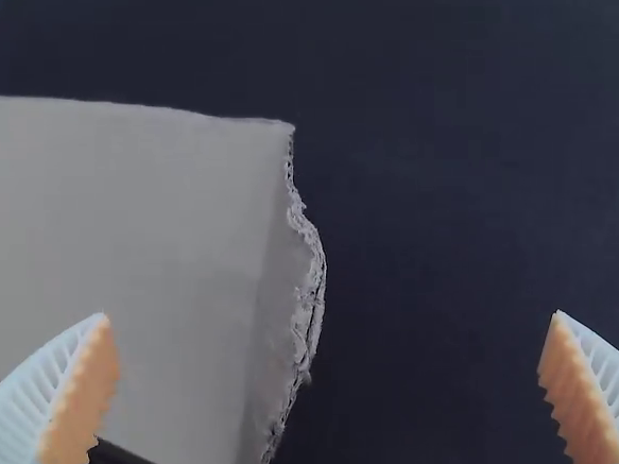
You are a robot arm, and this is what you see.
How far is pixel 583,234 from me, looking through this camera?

Around 303mm

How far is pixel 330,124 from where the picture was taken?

Around 379mm

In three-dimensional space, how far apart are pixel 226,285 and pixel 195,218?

Around 25mm

